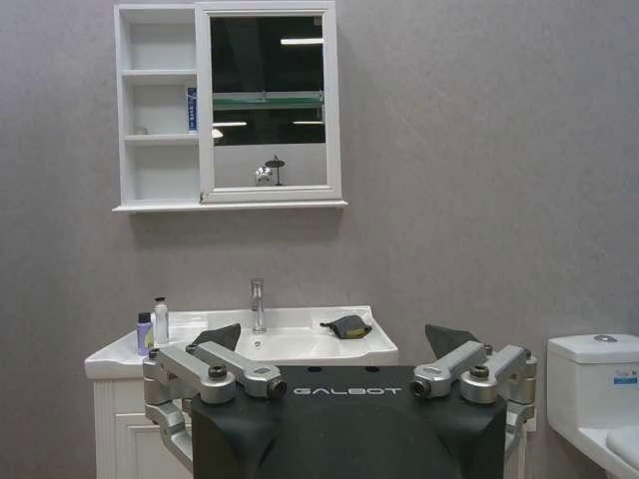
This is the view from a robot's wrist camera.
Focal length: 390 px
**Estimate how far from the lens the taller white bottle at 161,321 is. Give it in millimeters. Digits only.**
1253

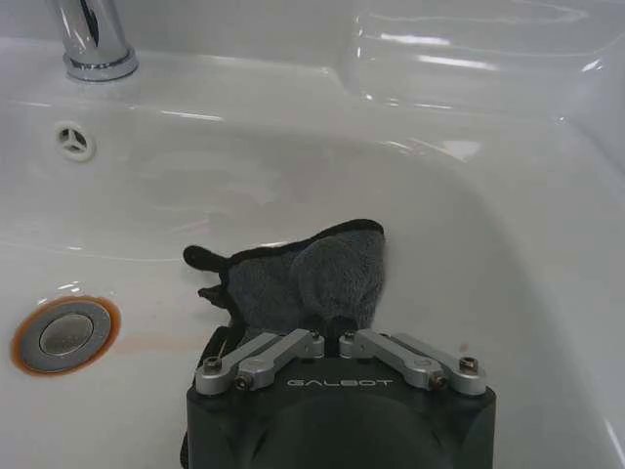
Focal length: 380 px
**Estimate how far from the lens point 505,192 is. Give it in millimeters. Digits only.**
231

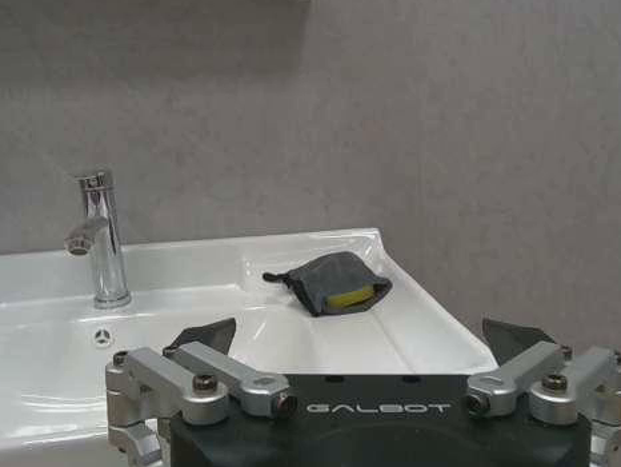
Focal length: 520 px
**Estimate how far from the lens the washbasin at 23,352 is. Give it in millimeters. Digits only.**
693

